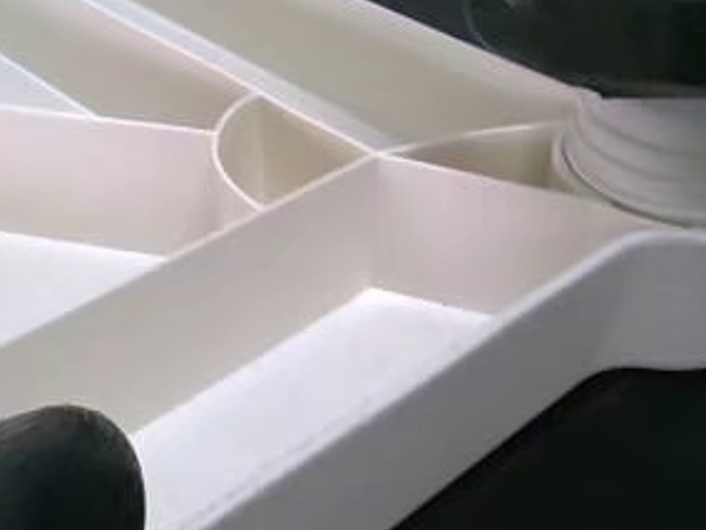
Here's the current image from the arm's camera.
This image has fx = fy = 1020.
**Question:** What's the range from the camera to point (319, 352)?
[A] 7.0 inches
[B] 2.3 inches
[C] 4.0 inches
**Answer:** A

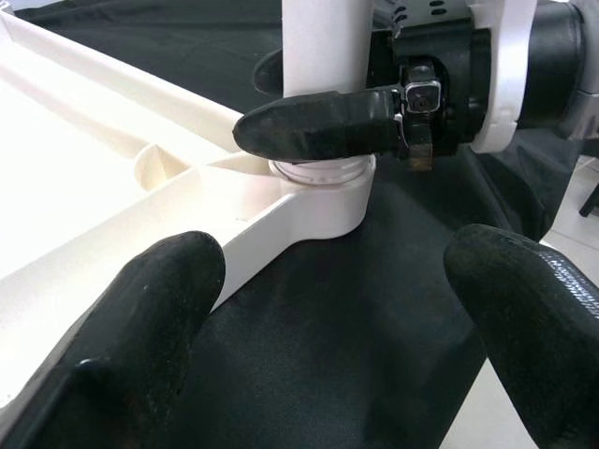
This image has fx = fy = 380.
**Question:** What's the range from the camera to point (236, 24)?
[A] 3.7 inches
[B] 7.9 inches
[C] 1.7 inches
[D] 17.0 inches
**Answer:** D

